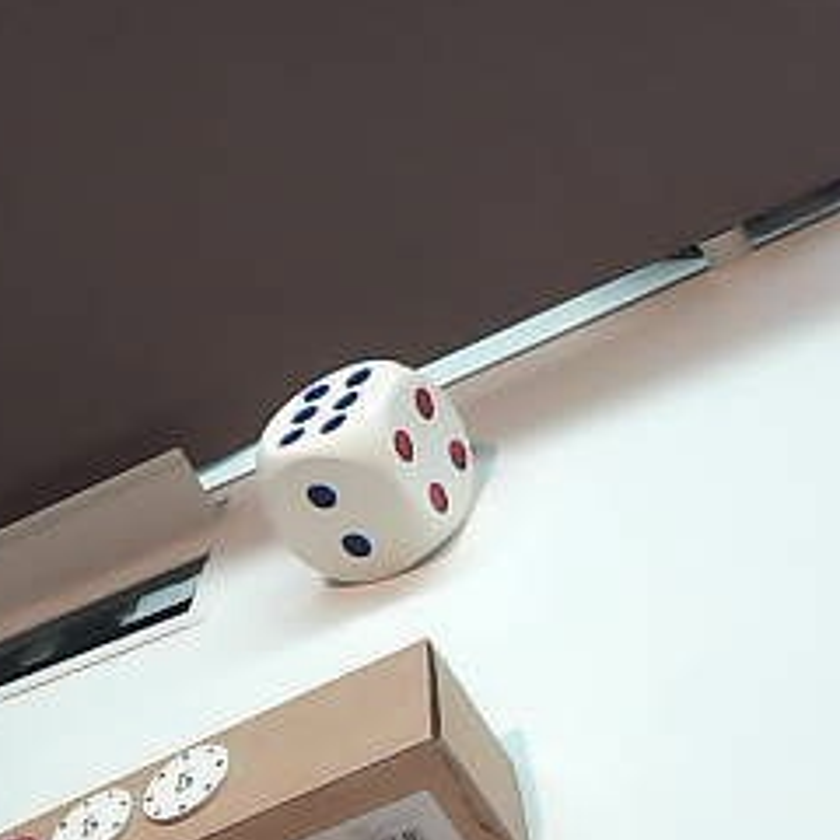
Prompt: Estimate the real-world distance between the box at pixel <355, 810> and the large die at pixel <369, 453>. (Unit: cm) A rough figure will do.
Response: 23 cm

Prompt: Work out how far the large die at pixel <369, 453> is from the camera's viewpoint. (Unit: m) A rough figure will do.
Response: That's 0.74 m.

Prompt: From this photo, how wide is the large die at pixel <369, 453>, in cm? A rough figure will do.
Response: It measures about 11 cm.

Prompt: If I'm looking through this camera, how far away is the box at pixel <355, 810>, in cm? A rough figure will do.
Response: The camera is 56 cm from the box at pixel <355, 810>.

